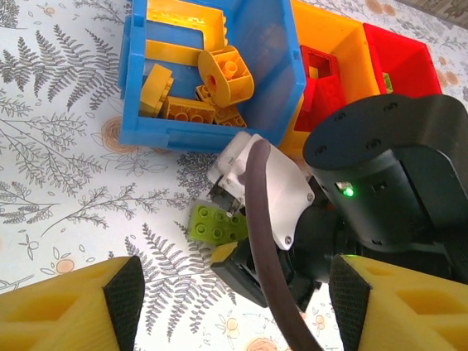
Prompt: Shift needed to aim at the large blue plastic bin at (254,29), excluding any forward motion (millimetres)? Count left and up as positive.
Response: -24, 38

